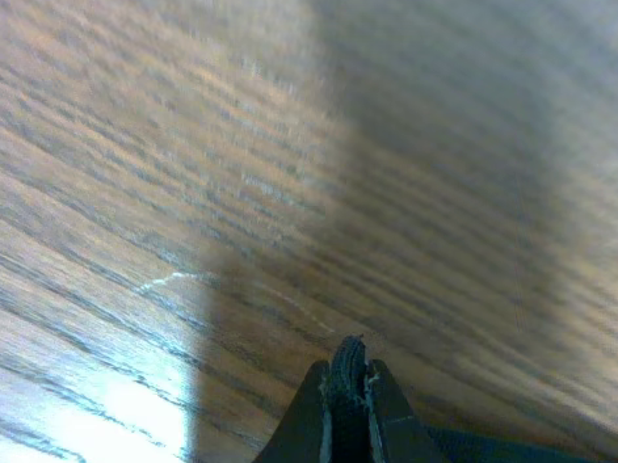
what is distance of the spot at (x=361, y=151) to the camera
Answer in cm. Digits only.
11.7

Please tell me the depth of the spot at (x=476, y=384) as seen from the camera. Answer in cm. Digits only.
11.3

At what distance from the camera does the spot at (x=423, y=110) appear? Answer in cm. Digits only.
12.0

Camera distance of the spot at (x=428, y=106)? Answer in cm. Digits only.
12.0

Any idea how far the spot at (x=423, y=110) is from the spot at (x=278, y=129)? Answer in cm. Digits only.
4.1

